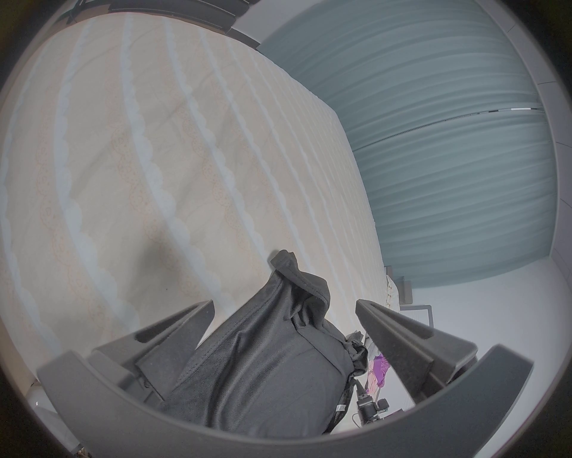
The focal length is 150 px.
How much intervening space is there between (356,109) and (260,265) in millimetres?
1533

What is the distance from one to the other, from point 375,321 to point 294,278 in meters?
0.127

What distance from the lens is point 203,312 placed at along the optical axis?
0.081 metres

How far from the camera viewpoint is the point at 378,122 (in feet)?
3.340

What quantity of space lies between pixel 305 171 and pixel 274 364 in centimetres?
35.0

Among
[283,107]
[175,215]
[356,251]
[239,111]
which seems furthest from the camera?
[356,251]

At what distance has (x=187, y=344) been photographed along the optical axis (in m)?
0.060

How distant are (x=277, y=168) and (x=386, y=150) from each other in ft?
4.420

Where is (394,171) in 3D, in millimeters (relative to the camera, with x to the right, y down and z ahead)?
(957, -502, 1135)

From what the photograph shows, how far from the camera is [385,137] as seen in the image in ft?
3.440

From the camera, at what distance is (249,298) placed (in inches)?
6.47

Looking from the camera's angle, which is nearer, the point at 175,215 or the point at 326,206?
the point at 175,215

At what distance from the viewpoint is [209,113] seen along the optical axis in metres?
0.159

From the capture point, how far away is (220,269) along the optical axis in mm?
146

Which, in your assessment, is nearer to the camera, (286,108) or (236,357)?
(236,357)

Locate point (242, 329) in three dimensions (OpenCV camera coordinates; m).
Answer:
(-0.045, 0.105, 0.142)

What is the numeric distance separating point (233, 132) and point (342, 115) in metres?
1.423

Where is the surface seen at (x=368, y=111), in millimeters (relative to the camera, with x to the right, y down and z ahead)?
(709, -1000, 1015)

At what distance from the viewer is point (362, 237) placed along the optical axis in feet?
2.098

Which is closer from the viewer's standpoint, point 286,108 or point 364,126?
point 286,108

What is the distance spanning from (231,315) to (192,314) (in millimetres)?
83

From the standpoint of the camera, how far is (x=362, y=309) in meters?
0.081

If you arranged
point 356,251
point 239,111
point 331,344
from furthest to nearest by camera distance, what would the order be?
point 356,251, point 331,344, point 239,111
